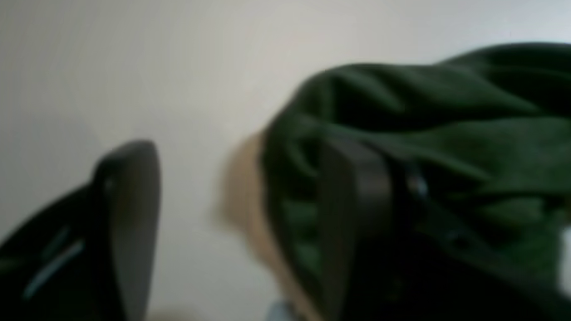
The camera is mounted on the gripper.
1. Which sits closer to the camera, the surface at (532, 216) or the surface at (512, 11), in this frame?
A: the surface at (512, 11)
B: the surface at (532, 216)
B
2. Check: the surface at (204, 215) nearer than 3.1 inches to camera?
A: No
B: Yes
A
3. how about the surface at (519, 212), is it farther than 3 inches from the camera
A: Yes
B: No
A
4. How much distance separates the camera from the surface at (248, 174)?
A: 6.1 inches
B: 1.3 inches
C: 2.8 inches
A
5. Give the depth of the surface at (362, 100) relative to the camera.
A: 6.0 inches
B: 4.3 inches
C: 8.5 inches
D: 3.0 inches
A
